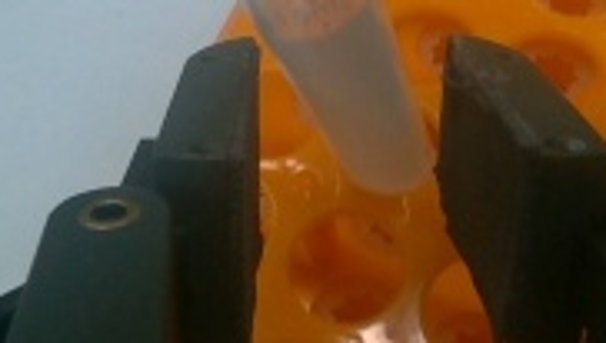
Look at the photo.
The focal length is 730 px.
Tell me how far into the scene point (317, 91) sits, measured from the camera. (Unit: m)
0.084 metres
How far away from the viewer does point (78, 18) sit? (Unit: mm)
214 millimetres
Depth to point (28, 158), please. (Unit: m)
0.193 metres
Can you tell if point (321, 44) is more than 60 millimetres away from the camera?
Yes
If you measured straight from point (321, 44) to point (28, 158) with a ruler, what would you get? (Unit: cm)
13.9 centimetres
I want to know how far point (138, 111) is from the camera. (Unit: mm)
194 millimetres
